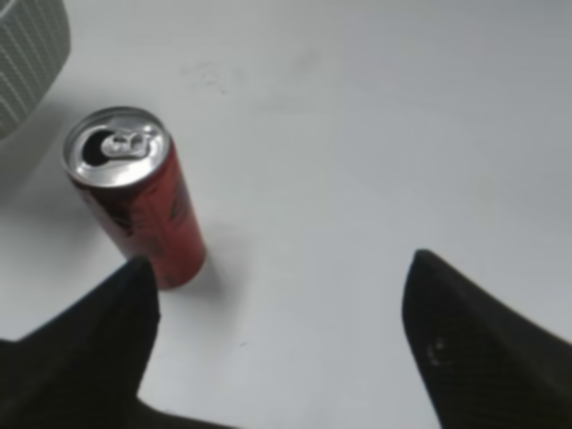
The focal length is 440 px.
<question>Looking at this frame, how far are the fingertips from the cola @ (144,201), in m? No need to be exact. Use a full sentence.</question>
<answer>The cola @ (144,201) lies roughly 0.13 metres from the fingertips.</answer>
